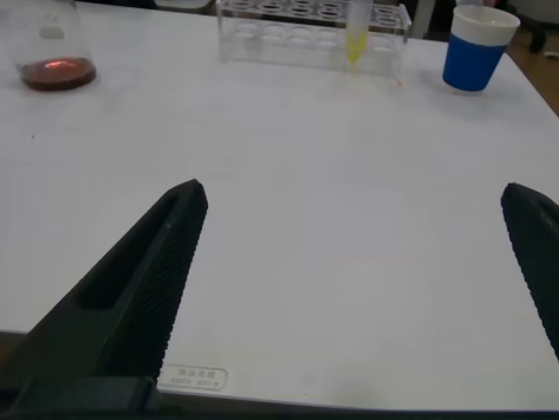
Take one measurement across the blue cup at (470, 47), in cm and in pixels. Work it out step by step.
Real span ≈ 6.4 cm
Opposite edges: (449, 44), (503, 53)
Span in the image = sqrt((503 - 449)^2 + (53 - 44)^2) = 55 px
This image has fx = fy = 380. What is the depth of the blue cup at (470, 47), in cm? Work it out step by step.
Distance from the camera = focal length * real span / span in the image = 380 * 6.4 / 55 = 44.2 cm
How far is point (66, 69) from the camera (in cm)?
40.6
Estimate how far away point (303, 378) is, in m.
0.217
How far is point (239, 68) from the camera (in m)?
0.496
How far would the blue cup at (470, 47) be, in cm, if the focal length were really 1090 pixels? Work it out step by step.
Distance from the camera = focal length * real span / span in the image = 1090 * 6.4 / 55 = 126.8 cm
